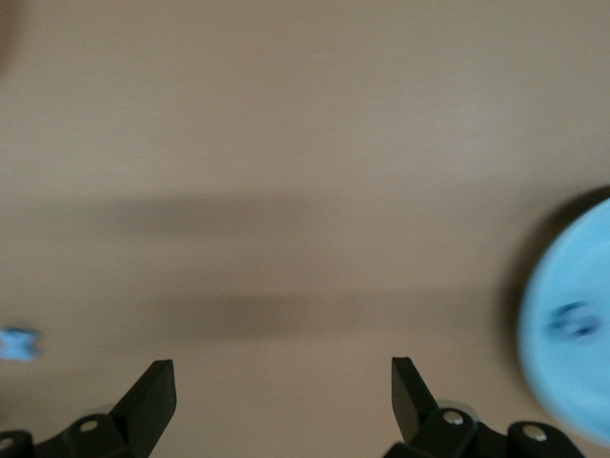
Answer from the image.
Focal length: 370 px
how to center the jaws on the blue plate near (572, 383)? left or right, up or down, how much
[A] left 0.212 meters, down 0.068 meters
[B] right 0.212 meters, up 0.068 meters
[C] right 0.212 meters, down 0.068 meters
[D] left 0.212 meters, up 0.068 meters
C
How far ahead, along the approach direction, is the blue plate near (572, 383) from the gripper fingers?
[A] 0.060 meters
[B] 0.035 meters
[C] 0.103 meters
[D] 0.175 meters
C
